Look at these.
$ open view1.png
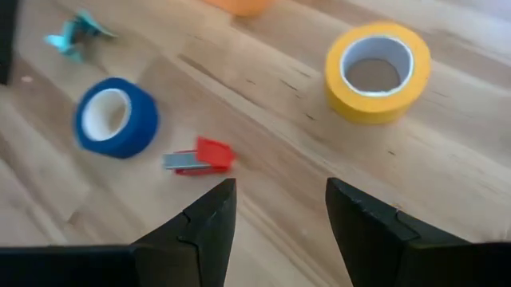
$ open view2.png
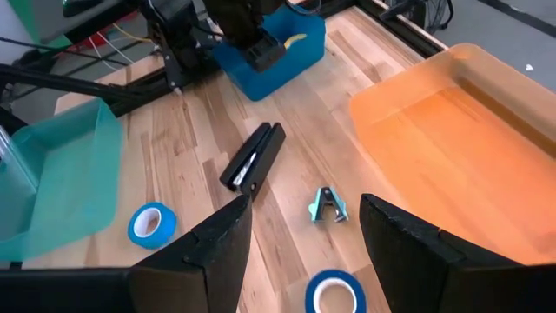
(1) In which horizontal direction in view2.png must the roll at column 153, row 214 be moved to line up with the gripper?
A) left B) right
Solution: B
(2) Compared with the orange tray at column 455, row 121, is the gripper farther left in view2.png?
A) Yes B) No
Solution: A
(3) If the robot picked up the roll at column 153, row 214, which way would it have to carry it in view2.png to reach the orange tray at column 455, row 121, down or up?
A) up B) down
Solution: A
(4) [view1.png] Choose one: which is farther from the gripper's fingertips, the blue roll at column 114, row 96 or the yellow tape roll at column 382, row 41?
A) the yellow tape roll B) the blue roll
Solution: B
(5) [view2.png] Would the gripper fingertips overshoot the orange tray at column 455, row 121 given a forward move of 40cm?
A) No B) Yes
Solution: B
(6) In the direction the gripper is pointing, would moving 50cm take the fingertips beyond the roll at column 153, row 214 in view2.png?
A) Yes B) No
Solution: A
